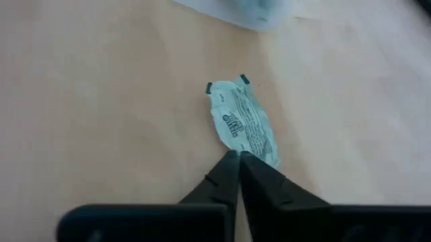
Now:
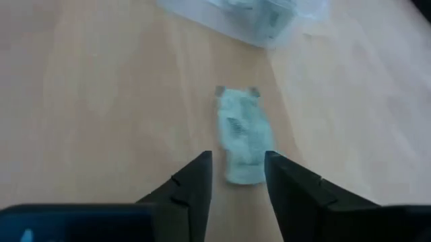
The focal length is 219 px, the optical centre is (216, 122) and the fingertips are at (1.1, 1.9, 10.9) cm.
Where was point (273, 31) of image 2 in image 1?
[265, 14]
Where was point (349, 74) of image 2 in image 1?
[341, 58]
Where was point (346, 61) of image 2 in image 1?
[338, 44]
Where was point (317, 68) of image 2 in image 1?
[309, 51]
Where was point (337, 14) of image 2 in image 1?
out of view
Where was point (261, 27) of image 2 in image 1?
[253, 10]
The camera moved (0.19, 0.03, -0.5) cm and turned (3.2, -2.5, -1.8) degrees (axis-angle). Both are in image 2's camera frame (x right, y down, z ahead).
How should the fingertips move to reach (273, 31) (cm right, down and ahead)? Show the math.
Same point in image 1: (265, 14)
Lens distortion: small
Corrected for the turn = (265, 14) rotated by (-3.2, 2.5, 1.8) degrees = (277, 29)
Parallax in x = 277 - 273 = 4 px, too small to triangulate
Estimated depth ≈ 16.7 cm
Right of the camera = (x - centre x) * depth / focal length = (273 - 216) * 16.7 / 219 = 4.3 cm
Down from the camera = (y - centre y) * depth / focal length = (31 - 122) * 16.7 / 219 = -6.9 cm
From the fingertips = (right, down, depth) - fingertips = (4.3, -6.9, 16.7) - (1.1, 1.9, 10.9) = (3.2, -8.8, 5.8) cm
Between the fingers? no
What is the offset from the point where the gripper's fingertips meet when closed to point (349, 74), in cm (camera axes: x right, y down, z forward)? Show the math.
Same point in image 1: (341, 58)
Lens distortion: small
Corrected for the turn = (341, 58) rotated by (-3.2, 2.5, 1.8) degrees = (354, 74)
Parallax in x = 354 - 349 = 5 px, too small to triangulate
Estimated depth ≈ 19.5 cm
Right of the camera ≈ 12.0 cm
Down from the camera ≈ -4.3 cm
From the fingertips = (right, down, depth) - fingertips = (12.0, -4.3, 19.5) - (1.1, 1.9, 10.9) = (10.9, -6.2, 8.6) cm
Between the fingers? no
